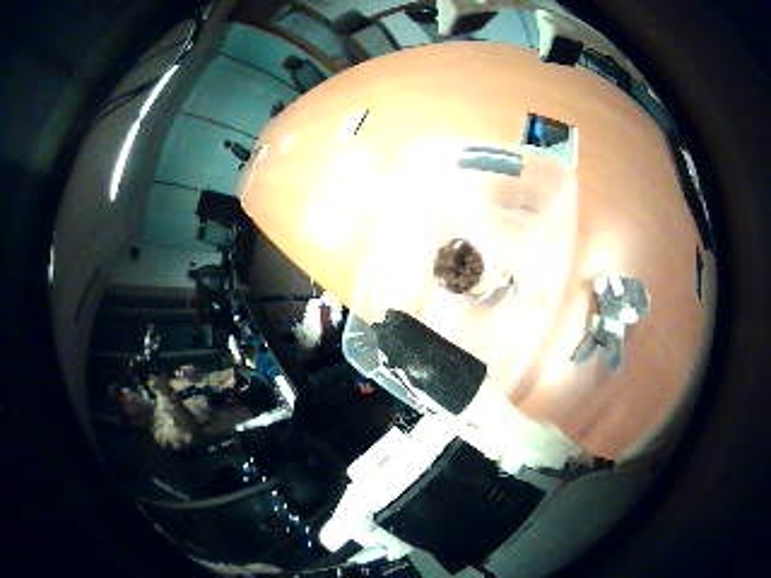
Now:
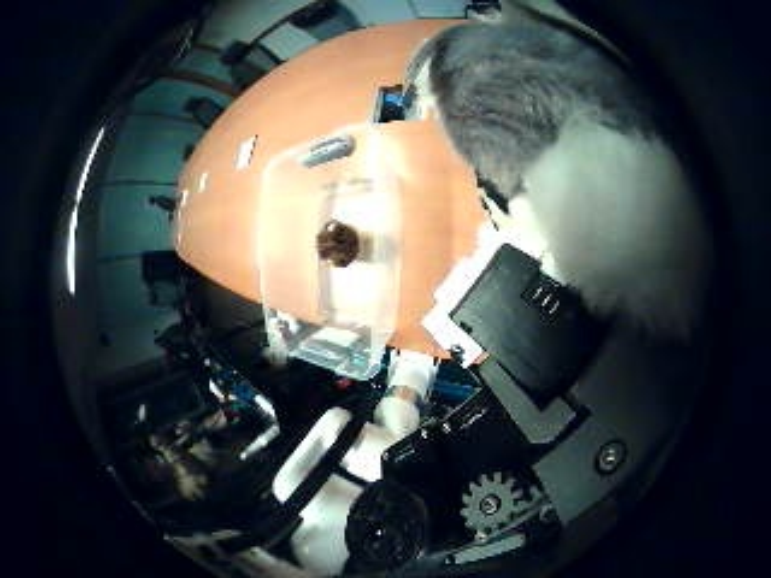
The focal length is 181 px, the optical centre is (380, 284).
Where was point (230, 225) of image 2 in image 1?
[313, 194]
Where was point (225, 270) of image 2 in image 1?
[292, 239]
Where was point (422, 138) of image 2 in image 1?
[573, 189]
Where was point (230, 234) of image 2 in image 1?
[310, 204]
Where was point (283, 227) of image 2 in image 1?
[408, 225]
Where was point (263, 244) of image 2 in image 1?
[383, 237]
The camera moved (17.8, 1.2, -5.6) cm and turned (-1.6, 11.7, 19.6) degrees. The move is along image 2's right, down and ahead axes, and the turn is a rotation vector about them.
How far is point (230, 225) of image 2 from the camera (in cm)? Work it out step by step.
Match in image 1: (313, 194)
Lens distortion: too large to triangulate
Estimated depth ≈ 74.2 cm
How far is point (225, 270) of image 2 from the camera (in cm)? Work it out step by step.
Match in image 1: (292, 239)
Lens distortion: too large to triangulate
Estimated depth ≈ 80.5 cm
